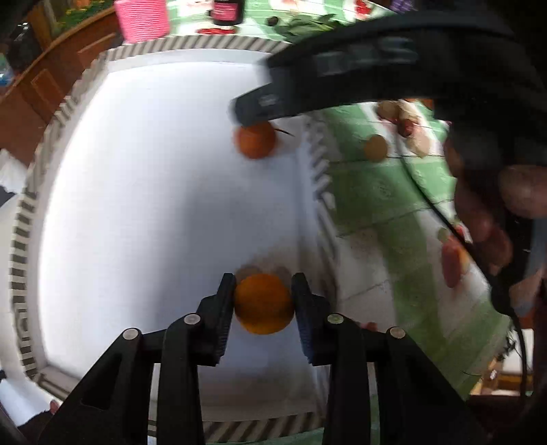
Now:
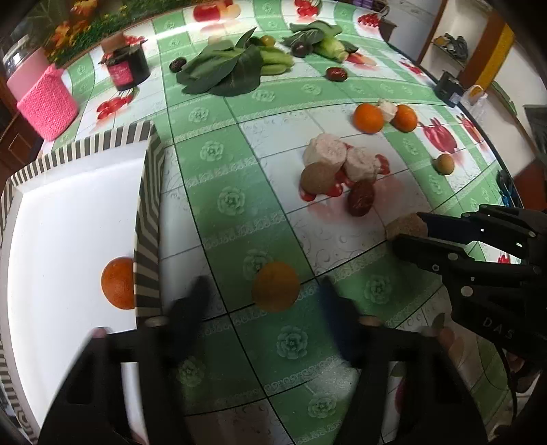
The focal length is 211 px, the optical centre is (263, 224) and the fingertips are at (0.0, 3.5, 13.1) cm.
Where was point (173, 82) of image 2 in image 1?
[271, 31]
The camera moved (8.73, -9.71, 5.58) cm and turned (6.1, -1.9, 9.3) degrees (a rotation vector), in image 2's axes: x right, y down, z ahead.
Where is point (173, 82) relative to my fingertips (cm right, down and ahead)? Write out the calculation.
Match in image 1: (271, 31)
Lens distortion: too large to triangulate
Depth: about 20.3 cm
Right of the camera: about -11.3 cm
Down from the camera: about -17.8 cm
From the fingertips = (right, down, depth) - fingertips = (-11.3, -17.8, 20.3) - (0.0, 3.5, 13.1) = (-11.3, -21.3, 7.2) cm
If I closed now, would that point be between the fingertips? no
